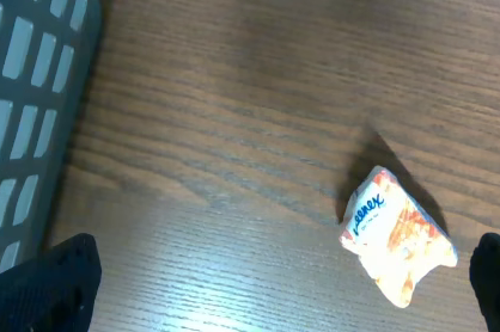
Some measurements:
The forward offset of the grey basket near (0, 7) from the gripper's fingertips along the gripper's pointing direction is 0.082 metres.
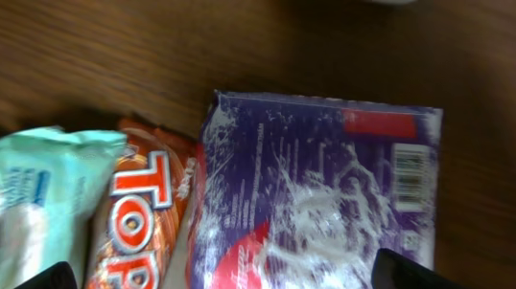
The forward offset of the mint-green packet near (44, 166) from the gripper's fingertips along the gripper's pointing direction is 0.066 metres.
